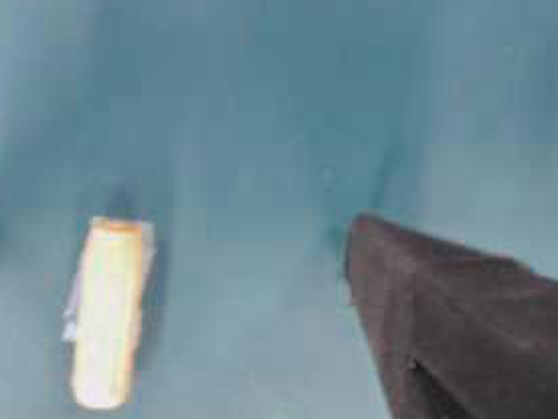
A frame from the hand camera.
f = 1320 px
Input: How long do you think the rod at [106, 312] is?
Output: approx. 0.025 m
Input: Depth reading at the rod at [106, 312]?
Output: approx. 0.160 m
